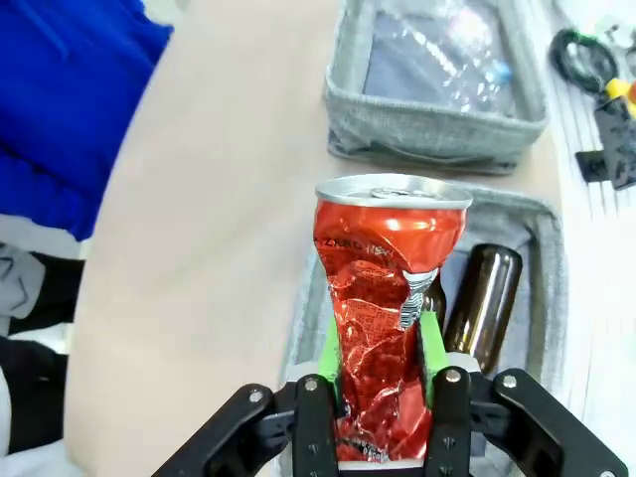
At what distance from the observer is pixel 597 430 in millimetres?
356

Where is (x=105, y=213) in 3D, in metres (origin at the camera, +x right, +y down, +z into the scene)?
(-0.300, -0.043, 0.449)

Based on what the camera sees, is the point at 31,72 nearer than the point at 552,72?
Yes

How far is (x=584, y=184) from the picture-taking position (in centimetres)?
47.2

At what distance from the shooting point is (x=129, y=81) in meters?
0.51

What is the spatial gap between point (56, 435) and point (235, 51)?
0.66 meters

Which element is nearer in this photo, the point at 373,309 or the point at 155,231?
the point at 373,309

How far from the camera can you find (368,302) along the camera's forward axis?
11.0 centimetres

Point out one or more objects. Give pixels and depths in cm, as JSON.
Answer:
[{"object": "red can", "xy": [387, 299], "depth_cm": 10.8}]

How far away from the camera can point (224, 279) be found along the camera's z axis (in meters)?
0.39

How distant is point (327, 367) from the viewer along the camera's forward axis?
0.374 ft

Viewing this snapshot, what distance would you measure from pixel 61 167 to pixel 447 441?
61.3cm

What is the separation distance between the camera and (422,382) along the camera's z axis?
0.11 meters

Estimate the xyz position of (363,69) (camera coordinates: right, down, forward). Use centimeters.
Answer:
(5.6, -21.6, 40.9)

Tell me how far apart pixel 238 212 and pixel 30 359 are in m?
0.47

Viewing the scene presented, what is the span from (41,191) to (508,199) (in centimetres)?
63.5

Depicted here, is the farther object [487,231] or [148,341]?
[148,341]

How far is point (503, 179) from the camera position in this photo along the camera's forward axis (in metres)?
0.36
